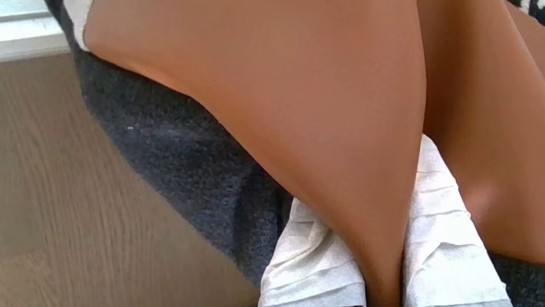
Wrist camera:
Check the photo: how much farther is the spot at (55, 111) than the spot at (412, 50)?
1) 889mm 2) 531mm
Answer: 2) 531mm
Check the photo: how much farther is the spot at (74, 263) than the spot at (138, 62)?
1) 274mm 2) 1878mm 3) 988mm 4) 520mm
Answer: 4) 520mm
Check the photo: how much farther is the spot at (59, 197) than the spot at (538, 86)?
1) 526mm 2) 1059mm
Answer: 1) 526mm
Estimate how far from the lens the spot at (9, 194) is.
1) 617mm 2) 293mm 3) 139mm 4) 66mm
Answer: 1) 617mm
